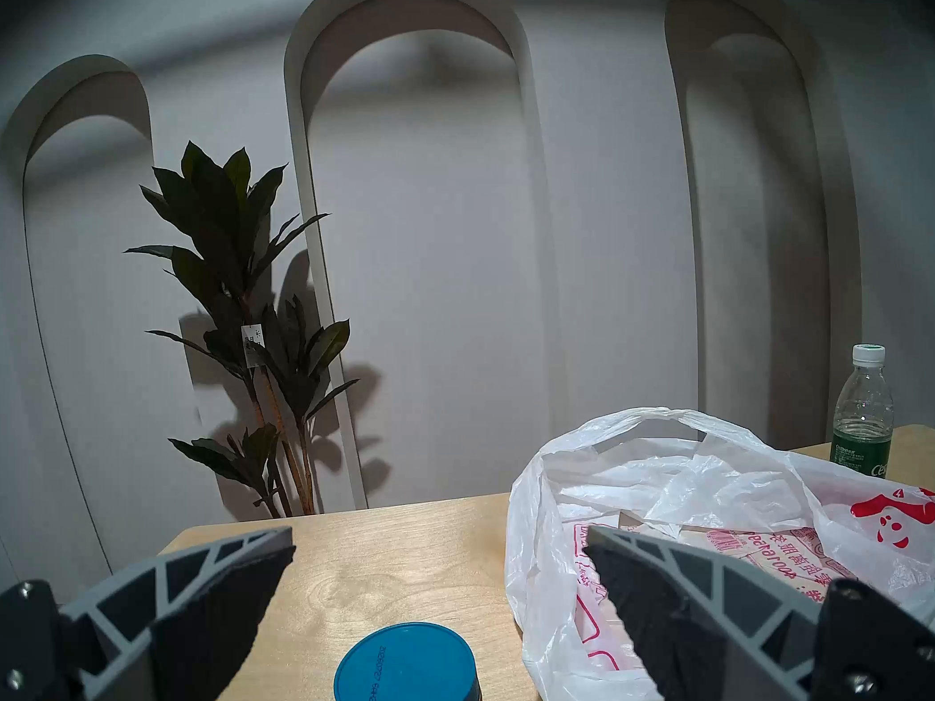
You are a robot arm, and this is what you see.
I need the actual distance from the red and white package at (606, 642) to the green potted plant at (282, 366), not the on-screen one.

127.4 centimetres.

